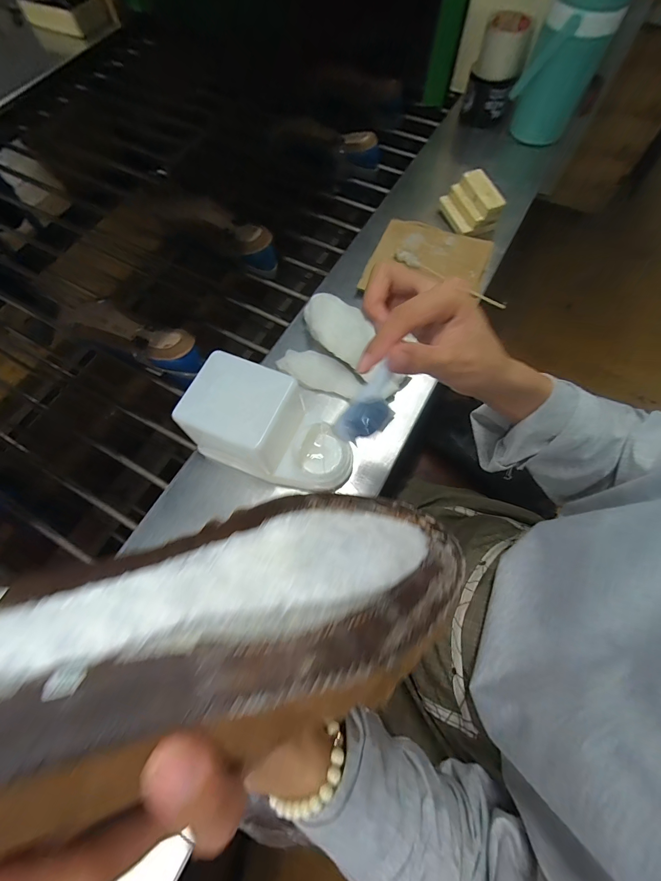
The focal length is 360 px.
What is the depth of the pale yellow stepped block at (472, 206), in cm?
60.4
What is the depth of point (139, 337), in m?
0.518
